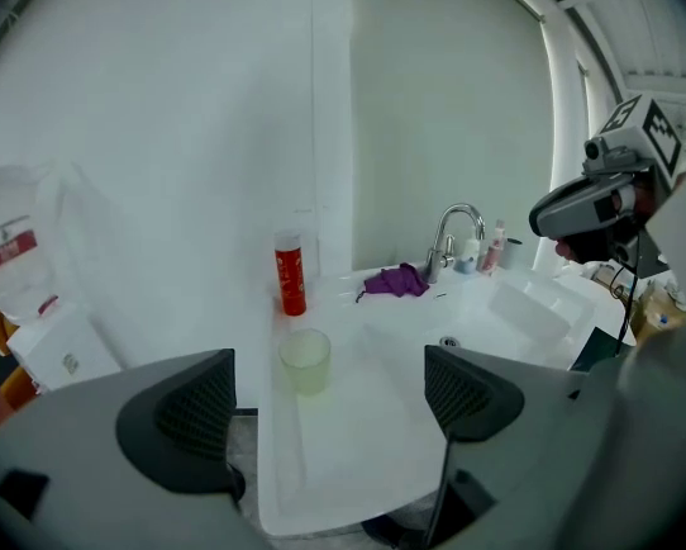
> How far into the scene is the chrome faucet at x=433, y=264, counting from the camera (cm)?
56.7 centimeters
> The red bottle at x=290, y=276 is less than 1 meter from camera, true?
yes
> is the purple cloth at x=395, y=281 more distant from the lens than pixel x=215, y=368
yes
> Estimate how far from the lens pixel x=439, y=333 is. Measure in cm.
56.4 centimeters
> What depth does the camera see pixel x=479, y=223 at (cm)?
39.5 centimeters
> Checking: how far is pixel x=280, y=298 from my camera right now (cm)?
49.8 centimeters
